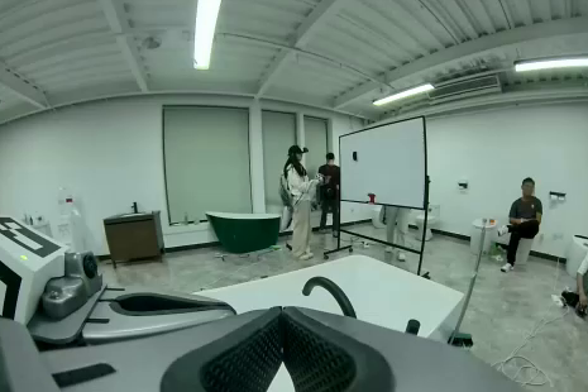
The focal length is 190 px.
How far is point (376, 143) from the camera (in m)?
2.464
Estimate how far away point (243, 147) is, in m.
4.470
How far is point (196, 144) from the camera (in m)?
4.084
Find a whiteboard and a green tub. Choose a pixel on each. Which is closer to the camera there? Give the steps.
Whiteboard: pixel (382, 165), depth ~ 240.5 cm
Green tub: pixel (244, 226), depth ~ 347.4 cm
Depths: 240.5 < 347.4
Closer: whiteboard
